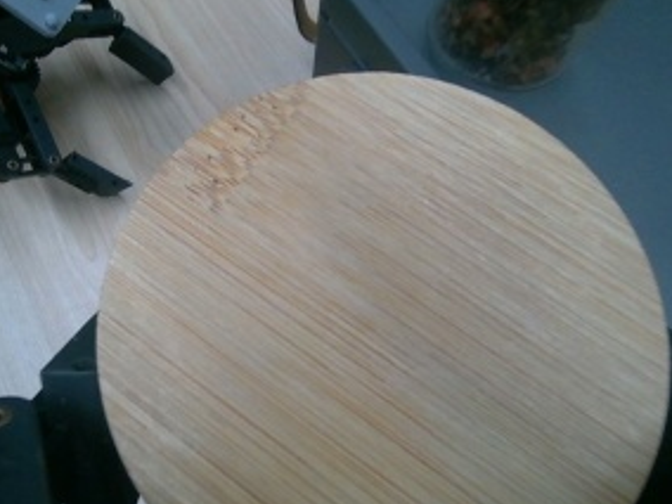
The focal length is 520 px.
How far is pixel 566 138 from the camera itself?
0.709 ft

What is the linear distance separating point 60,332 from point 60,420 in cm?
24.9

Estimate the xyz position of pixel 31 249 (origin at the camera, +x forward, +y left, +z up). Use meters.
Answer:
(0.306, 0.188, 0.002)

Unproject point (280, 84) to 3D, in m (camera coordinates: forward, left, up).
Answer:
(0.376, 0.041, 0.122)

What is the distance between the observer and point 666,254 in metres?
0.197

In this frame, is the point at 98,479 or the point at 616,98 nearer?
the point at 98,479

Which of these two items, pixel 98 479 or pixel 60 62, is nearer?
pixel 98 479

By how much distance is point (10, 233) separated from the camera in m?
0.309

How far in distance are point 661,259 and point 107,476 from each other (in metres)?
0.199

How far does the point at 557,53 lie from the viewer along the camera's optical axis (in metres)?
0.210

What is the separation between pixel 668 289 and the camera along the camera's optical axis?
190mm

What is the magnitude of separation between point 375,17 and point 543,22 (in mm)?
62

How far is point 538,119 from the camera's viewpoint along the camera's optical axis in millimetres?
219

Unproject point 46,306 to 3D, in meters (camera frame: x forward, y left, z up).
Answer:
(0.293, 0.171, -0.032)

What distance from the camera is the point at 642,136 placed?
0.221 metres

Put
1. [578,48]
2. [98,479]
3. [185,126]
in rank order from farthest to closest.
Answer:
[185,126] → [578,48] → [98,479]

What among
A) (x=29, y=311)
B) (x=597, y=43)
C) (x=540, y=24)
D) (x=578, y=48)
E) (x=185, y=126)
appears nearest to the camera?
(x=540, y=24)

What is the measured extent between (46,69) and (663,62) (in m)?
0.380

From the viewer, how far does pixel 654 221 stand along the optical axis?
203 millimetres

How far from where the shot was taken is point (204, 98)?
365mm

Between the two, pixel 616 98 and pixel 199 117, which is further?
pixel 199 117

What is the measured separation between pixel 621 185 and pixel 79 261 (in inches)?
11.35

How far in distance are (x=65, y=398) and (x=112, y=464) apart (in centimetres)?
1.2
